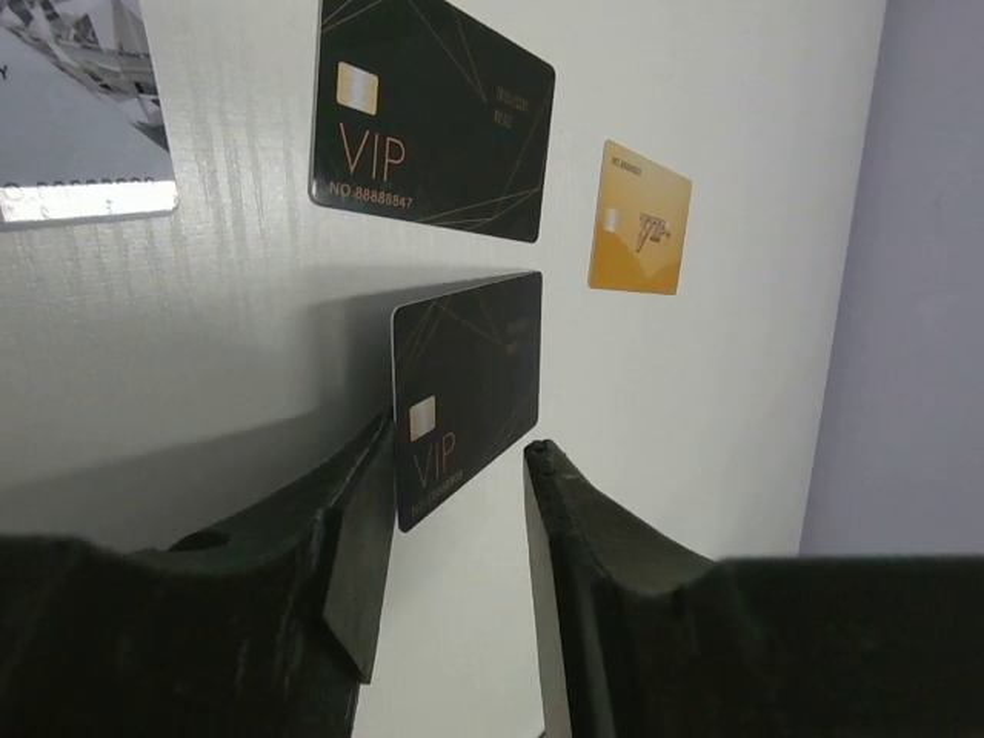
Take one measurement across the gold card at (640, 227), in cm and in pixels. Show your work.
True size ≈ 5.3 cm
Endpoints: (633, 291), (649, 160)
Size in the image = √((649 − 633)² + (291 − 160)²) = 132 px
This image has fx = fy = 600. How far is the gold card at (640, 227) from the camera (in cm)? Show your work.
Depth = focal length × true size / size in the image = 600 × 5.3 / 132 = 24.1 cm
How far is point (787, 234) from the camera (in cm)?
43.9
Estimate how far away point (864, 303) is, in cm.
66.8
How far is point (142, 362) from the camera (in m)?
0.106
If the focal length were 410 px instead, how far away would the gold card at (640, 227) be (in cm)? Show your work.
Depth = focal length × true size / size in the image = 410 × 5.3 / 132 = 16.5 cm
